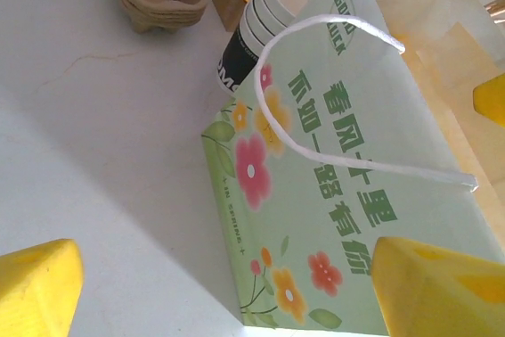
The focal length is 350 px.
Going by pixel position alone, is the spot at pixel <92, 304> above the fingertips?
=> no
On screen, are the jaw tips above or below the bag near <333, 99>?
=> below
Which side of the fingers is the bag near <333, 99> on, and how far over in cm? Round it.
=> right: 7 centimeters
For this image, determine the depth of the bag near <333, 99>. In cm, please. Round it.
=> 22 centimeters
